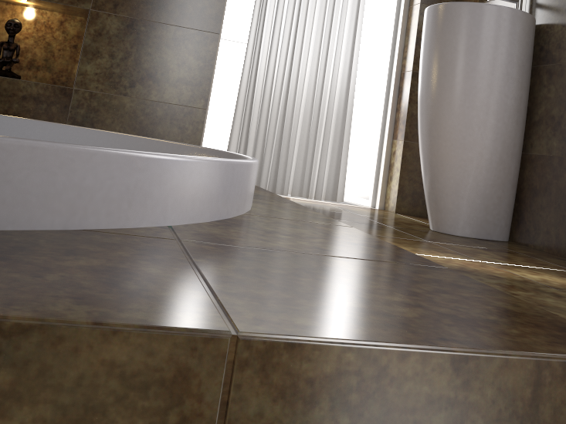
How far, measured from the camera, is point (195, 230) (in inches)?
33.6

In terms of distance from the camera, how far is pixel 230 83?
18.2 feet

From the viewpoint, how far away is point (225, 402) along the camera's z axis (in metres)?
0.45

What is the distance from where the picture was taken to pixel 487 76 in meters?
2.49

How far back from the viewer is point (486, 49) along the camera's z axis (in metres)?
2.47

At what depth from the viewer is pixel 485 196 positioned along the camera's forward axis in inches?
103

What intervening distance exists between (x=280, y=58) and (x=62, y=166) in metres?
2.47

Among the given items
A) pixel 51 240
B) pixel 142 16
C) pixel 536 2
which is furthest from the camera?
pixel 142 16

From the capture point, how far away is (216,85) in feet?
18.1

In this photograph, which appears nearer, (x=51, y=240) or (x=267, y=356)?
(x=267, y=356)

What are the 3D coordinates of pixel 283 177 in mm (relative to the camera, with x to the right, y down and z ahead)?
(3, -159, 3144)

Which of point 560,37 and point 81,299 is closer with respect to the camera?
point 81,299

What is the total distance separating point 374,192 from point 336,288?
2957 mm

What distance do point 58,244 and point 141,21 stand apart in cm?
251

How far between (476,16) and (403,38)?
0.98 meters

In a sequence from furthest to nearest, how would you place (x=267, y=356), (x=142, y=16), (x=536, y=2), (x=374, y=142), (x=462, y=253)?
1. (x=374, y=142)
2. (x=142, y=16)
3. (x=536, y=2)
4. (x=462, y=253)
5. (x=267, y=356)

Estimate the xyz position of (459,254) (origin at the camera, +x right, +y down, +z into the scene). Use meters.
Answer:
(0.53, 0.12, 2.09)

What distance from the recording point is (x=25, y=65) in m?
3.12

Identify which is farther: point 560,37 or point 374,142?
point 374,142

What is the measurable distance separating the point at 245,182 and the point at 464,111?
1.65m

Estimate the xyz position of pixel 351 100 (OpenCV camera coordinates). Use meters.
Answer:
(0.33, -0.53, 3.23)

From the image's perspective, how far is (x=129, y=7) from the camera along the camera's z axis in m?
2.92

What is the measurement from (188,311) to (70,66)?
295cm
